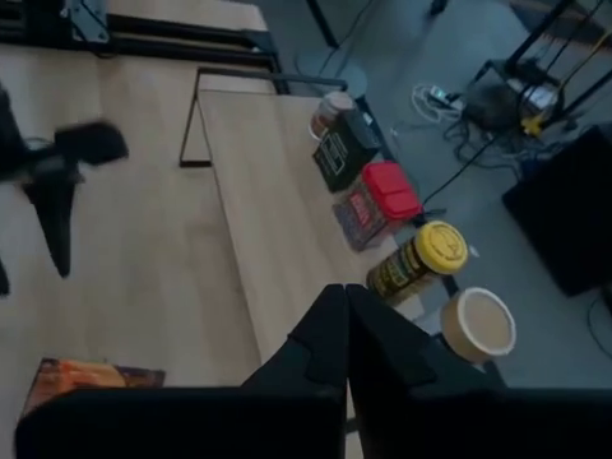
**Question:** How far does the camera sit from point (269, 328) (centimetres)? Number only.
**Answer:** 38.7

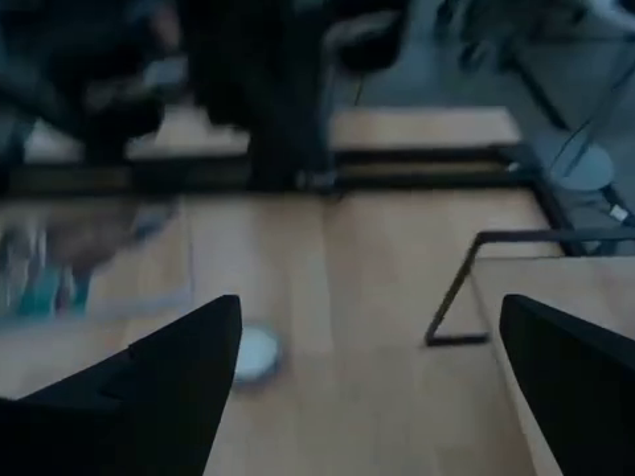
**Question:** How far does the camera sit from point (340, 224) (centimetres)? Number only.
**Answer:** 56.2

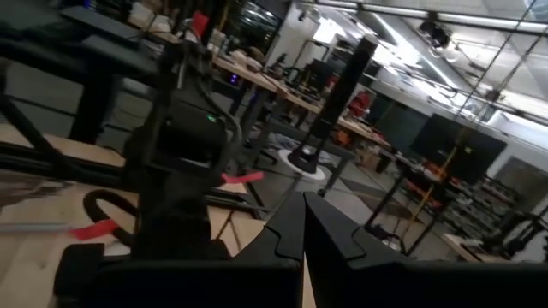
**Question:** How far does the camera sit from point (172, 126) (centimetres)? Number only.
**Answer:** 27.6

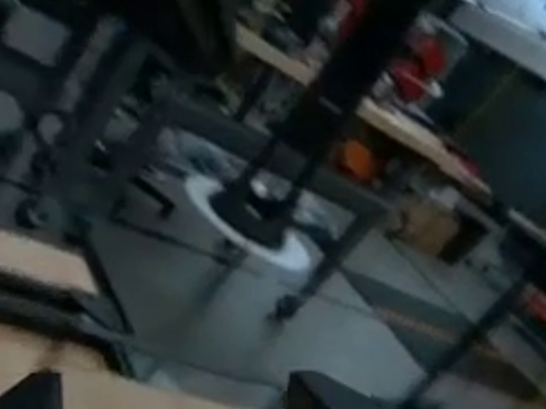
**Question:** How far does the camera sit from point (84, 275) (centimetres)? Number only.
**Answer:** 88.2

